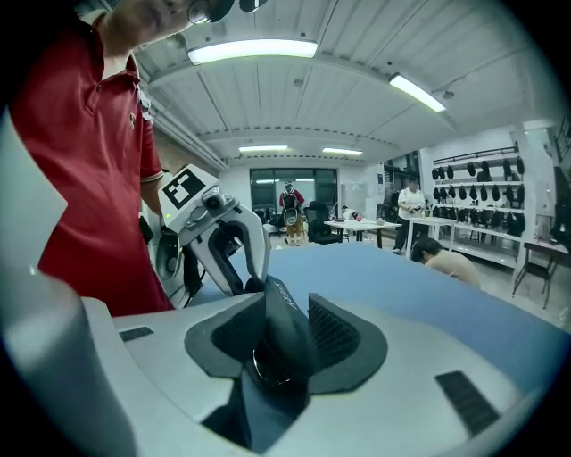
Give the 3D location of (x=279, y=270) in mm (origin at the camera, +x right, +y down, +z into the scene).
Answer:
(-26, 131, 395)

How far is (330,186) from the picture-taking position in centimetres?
471.1

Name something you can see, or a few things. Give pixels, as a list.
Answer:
- small metal ring [268,369]

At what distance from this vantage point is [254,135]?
9.087ft

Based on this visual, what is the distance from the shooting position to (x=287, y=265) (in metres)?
0.425

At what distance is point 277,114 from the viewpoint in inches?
89.48

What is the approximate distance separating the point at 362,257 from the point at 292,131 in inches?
134.13

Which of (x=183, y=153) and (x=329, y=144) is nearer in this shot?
(x=183, y=153)

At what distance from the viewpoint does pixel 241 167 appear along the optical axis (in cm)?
445.2

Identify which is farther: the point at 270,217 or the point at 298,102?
the point at 270,217

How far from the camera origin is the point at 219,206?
158mm

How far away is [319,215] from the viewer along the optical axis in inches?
101.93

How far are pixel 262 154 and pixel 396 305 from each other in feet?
16.498

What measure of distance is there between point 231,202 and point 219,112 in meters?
3.104

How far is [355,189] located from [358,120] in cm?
266.9

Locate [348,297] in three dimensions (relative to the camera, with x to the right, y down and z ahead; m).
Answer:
(0.124, 0.146, 0.244)

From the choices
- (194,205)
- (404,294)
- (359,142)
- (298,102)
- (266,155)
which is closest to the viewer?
(194,205)

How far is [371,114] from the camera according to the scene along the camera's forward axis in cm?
203.2
